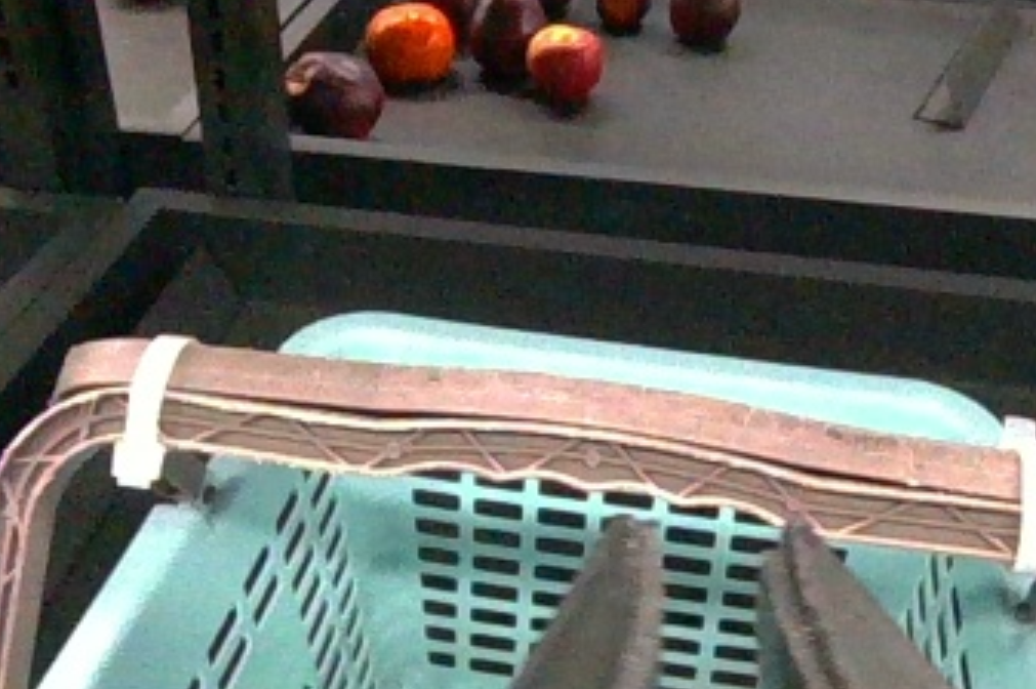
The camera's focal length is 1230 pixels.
### Would it be accurate to say the red apple @ (567, 56) is farther from the camera than the handle @ (244, 404)?
A) no
B) yes
B)

### Trimming a strip off just one side edge, which side, right or left, would you crop to cut out the handle @ (244, 404) but keep the red apple @ (567, 56)?
A) right
B) left
B)

### Copying the photo's arrangement of the handle @ (244, 404) and the red apple @ (567, 56) onto a shelf, which side would the red apple @ (567, 56) occupy, left or right?
A) right
B) left
A)

### With view-space z negative in front of the camera, would the red apple @ (567, 56) or the handle @ (244, 404) have a z of greater magnitude? Choose the red apple @ (567, 56) or the handle @ (244, 404).
A) the handle
B) the red apple
B)

